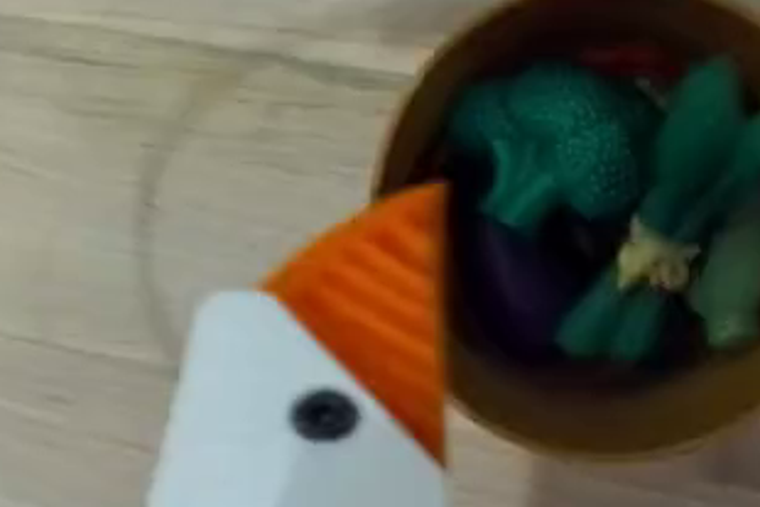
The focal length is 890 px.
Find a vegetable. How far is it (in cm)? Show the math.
Pixel: (557, 126)
Endpoints: (491, 159), (652, 124)
Span in the image = sqrt((652 - 491)^2 + (159 - 124)^2) = 165 px
Actual span: about 5.4 cm
Depth = focal length * actual span / span in the image = 890 * 5.4 / 165 = 29.1 cm
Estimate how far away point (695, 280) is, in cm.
29.3
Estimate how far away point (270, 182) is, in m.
0.381
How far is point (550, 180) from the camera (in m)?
0.291
